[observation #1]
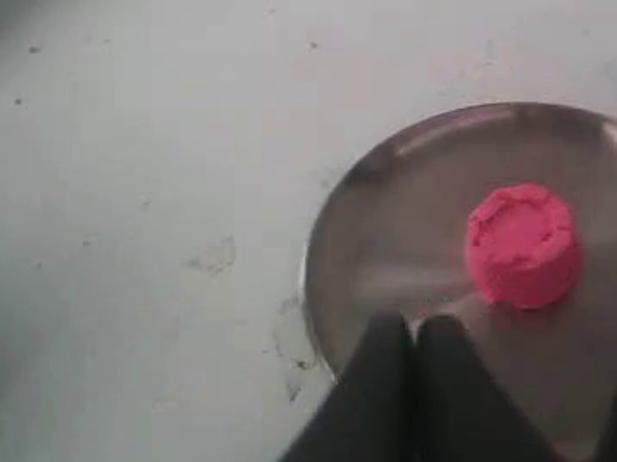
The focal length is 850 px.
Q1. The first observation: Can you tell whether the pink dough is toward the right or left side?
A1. right

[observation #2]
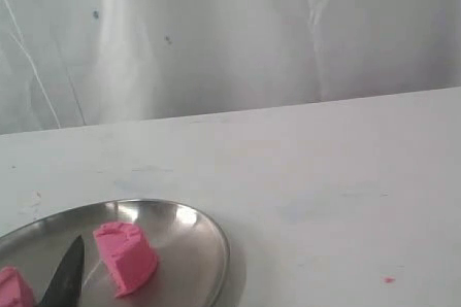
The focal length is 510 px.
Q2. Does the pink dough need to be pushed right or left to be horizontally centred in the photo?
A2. right

